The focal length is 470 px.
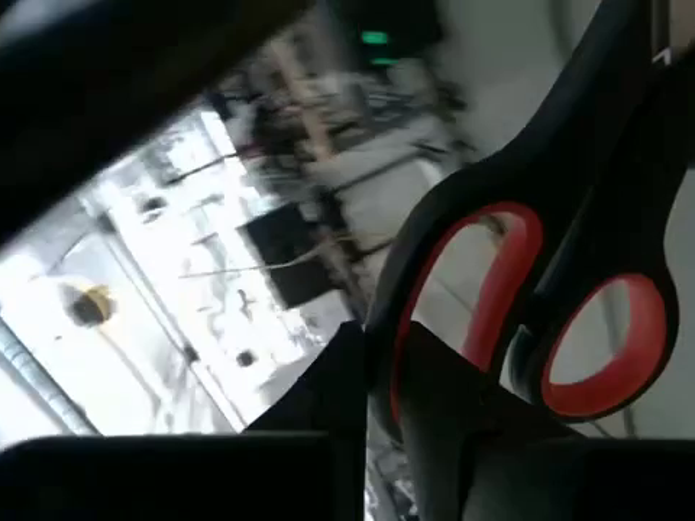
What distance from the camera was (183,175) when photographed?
3.422 metres

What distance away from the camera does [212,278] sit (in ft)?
11.931

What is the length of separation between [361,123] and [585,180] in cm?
296.2

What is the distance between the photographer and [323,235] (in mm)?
3137

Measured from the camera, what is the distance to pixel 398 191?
3269 mm

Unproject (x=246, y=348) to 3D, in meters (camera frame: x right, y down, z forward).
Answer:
(-0.817, 0.711, 3.794)

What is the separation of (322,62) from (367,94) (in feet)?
1.086

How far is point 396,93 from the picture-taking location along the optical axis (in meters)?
2.934

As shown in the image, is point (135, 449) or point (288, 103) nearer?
point (135, 449)

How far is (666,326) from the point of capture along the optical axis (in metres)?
0.126

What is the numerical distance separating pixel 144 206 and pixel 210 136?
716mm

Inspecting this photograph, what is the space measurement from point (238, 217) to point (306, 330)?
1.039m

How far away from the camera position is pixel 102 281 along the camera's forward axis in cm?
340.7

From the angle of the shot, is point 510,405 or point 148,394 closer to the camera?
point 510,405

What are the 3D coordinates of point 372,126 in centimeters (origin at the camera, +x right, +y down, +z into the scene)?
(15.9, -84.2, 295.6)

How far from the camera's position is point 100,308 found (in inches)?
132.01

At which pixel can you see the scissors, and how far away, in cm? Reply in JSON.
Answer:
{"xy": [530, 290], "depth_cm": 11.3}

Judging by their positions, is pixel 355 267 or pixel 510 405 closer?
pixel 510 405
